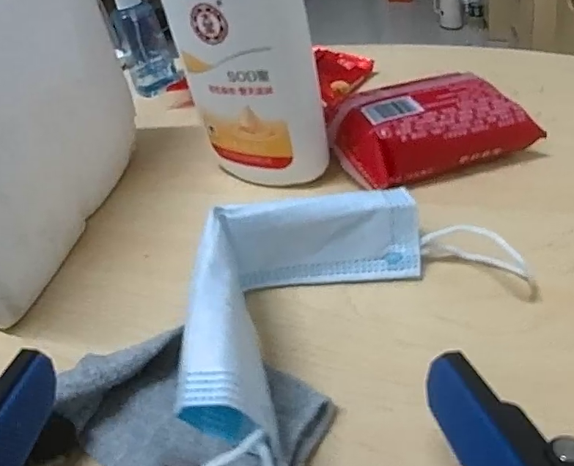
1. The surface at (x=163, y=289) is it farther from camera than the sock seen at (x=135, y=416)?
yes
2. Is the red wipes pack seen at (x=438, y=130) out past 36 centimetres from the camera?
no
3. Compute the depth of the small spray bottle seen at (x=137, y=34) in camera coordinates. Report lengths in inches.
about 14.6 inches
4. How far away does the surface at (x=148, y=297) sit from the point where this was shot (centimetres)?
about 21.8 centimetres
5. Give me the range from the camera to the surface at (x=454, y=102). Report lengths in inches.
about 9.2 inches
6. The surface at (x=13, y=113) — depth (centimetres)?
about 19.5 centimetres
